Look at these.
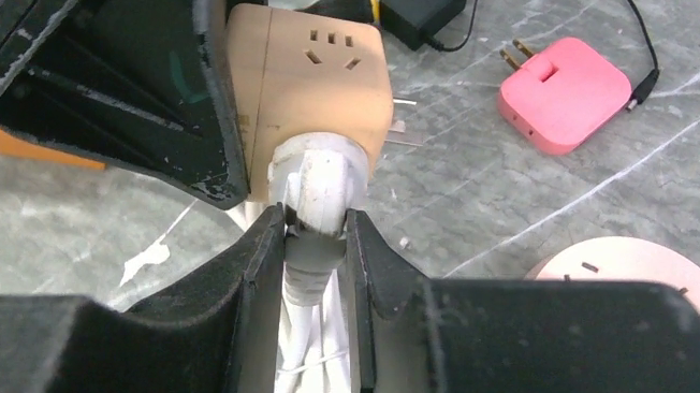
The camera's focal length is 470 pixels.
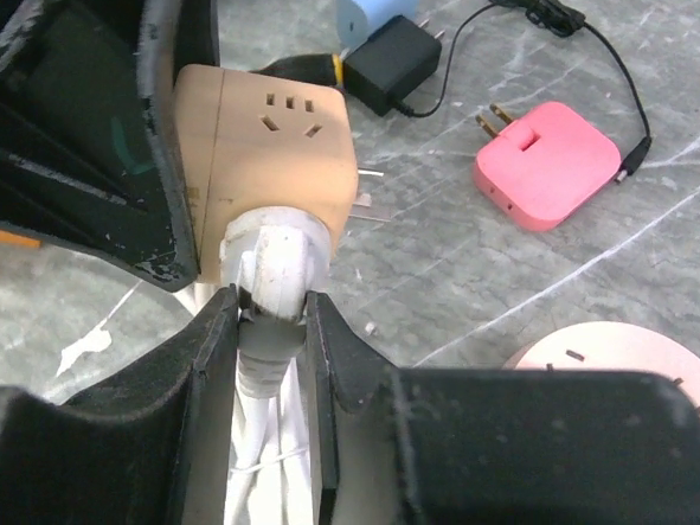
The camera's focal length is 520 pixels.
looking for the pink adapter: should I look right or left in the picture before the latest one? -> right
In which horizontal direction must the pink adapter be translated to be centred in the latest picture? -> left
